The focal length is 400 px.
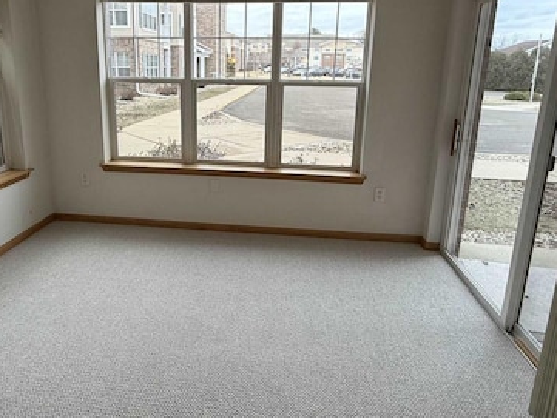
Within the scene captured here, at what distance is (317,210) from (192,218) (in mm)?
1125

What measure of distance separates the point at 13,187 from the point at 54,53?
1.18 meters

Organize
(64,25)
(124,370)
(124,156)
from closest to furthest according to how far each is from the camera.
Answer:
(124,370) < (64,25) < (124,156)

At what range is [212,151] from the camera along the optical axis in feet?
11.6

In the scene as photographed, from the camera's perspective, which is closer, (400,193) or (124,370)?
(124,370)

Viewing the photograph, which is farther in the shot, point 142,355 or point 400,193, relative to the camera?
point 400,193

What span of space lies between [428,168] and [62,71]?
3.20m

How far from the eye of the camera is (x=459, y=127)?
3.02 metres

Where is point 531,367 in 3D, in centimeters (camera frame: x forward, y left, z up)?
(226, -124, -76)

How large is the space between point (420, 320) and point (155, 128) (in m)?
2.57

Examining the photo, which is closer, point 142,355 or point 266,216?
point 142,355

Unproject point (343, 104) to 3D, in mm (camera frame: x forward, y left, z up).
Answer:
(3330, -530, 911)

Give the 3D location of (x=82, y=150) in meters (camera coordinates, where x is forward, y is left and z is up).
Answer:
(3.38, 1.79, 0.54)

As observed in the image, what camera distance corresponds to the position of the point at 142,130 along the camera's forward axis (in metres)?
3.47

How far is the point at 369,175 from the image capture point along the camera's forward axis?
134 inches

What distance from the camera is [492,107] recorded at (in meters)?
2.65

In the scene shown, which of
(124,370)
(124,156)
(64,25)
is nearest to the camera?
(124,370)

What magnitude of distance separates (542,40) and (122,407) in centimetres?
273

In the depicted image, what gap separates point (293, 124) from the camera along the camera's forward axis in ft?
11.2

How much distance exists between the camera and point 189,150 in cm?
349

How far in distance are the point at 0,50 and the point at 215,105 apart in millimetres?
1747

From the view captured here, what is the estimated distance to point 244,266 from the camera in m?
3.04

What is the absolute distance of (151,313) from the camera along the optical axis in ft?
8.00
